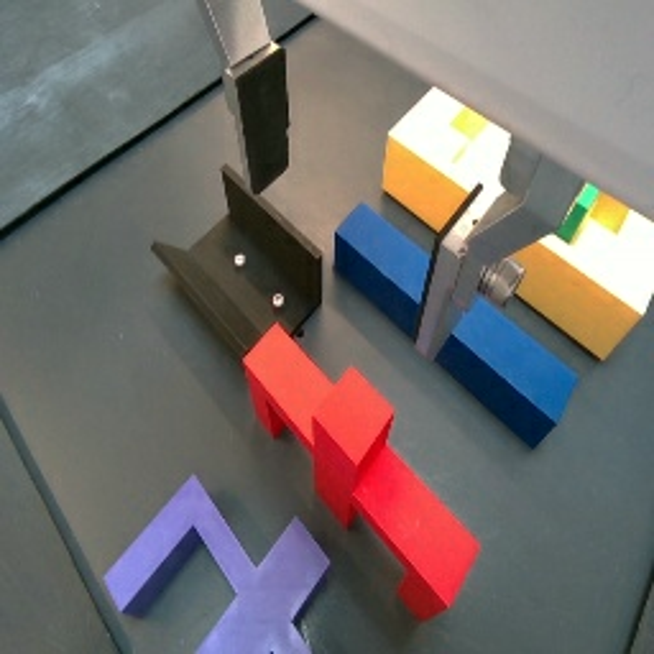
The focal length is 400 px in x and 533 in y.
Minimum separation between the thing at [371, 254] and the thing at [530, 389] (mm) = 24
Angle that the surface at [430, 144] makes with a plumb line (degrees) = 89
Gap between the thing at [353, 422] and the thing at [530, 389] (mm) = 101
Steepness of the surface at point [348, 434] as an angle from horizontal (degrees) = 0
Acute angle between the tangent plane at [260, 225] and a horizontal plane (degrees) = 89
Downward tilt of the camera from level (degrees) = 57
